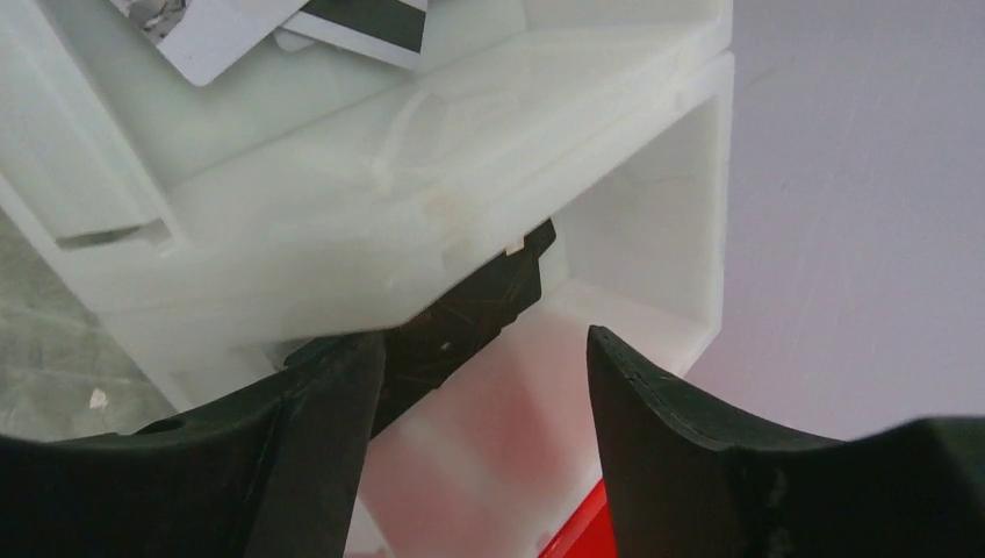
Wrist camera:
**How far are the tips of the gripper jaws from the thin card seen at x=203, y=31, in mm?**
105 millimeters

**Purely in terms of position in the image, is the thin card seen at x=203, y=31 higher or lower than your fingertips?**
higher

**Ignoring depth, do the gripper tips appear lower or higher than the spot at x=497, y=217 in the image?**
lower

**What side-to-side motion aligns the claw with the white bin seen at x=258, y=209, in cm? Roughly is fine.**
left 4 centimeters

